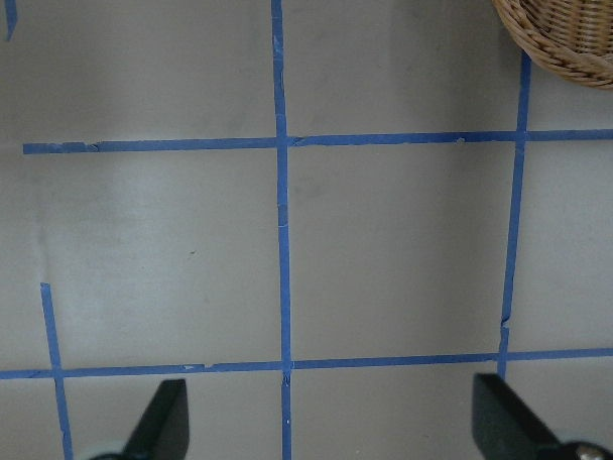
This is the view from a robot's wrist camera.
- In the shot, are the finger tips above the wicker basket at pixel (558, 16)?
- no
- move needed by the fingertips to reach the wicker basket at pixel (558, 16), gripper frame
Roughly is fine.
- 0.23 m to the right, 0.22 m up and 0.29 m forward
